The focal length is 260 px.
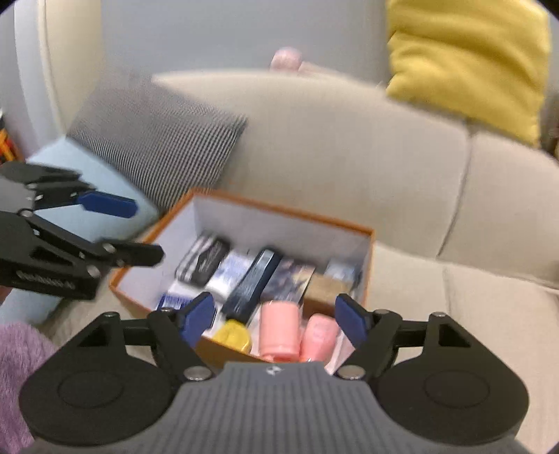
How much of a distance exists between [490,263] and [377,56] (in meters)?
0.532

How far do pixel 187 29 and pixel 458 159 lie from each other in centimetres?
81.8

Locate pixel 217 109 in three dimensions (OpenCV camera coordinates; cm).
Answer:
(-13.4, -25.3, 47.7)

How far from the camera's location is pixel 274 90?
46.0 centimetres

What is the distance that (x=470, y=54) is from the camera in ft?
1.003

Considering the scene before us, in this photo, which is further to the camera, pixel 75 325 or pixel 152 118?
pixel 152 118

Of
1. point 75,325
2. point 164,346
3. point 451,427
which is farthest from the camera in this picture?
point 75,325

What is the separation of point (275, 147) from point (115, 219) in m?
0.346

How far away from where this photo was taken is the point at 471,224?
406 millimetres

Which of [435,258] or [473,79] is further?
[435,258]

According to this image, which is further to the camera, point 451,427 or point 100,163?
point 100,163

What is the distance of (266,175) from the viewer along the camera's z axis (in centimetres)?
53.4

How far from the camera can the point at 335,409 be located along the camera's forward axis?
0.141 ft

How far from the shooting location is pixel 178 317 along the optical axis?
0.090 m

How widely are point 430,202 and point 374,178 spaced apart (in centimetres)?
11.5

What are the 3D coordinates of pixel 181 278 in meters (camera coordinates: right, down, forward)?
(-0.160, 0.068, 0.385)

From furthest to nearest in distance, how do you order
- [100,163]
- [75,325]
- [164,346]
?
1. [100,163]
2. [75,325]
3. [164,346]

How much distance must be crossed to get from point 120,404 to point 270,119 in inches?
20.12

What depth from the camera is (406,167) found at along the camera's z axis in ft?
1.371

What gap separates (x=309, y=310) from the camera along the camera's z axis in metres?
0.328

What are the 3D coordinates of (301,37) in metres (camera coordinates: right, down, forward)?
(0.045, -0.501, 0.524)

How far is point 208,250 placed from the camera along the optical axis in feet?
1.376

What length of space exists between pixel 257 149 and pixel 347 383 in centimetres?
51.2
